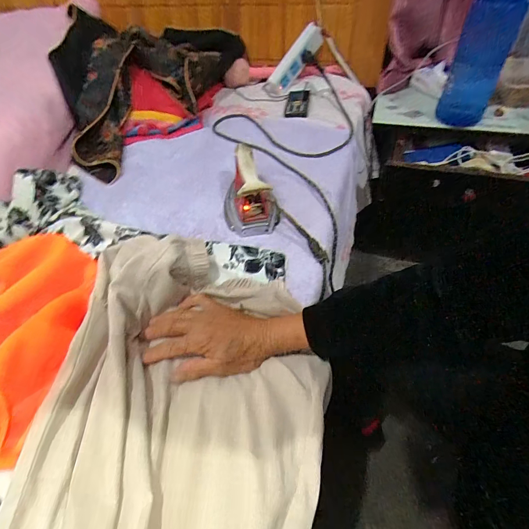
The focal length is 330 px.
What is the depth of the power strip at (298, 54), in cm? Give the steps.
Edge pixels: (320, 27), (270, 93)
Physical size ≈ 22.6 cm
Apparent size = sqrt((320 - 270)^2 + (93 - 27)^2) = 83 px
Depth = focal length * physical size / apparent size = 330 * 22.6 / 83 = 89.9 cm
